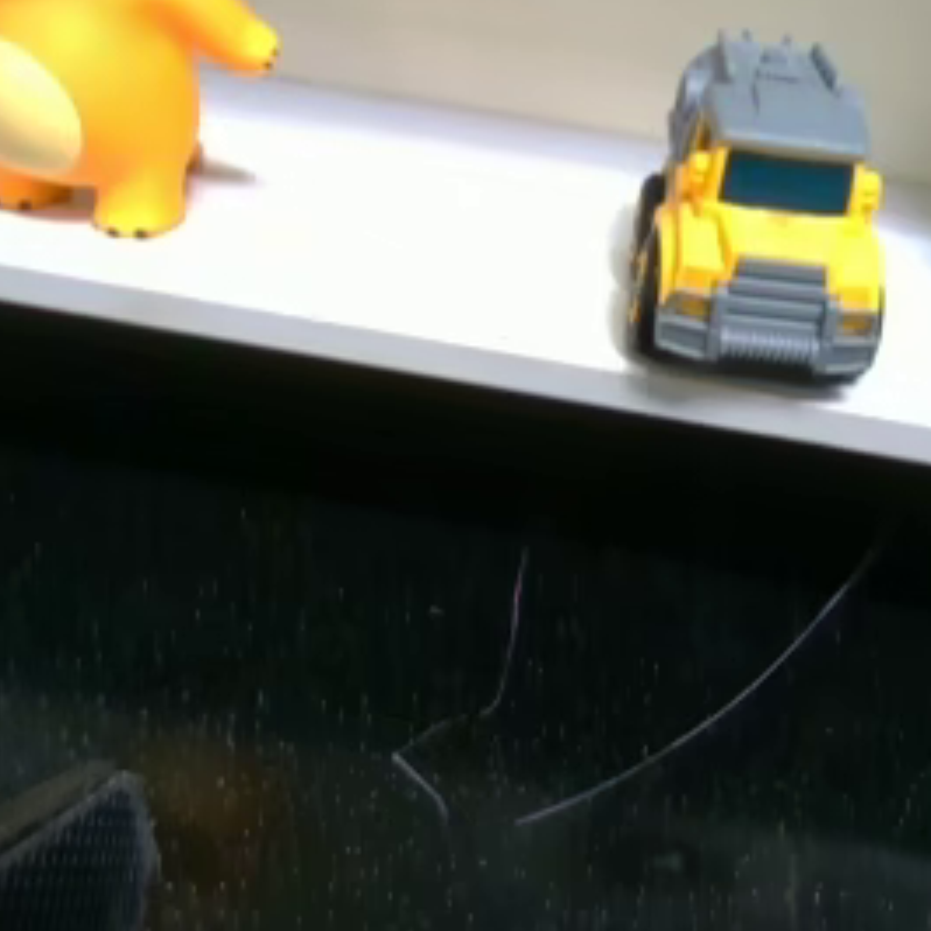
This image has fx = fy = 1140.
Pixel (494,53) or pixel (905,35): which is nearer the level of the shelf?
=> Pixel (494,53).
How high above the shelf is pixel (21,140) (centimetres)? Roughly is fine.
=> 3 cm.
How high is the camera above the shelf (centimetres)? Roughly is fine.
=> 15 cm.
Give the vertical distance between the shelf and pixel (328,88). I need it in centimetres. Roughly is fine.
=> 0 cm.
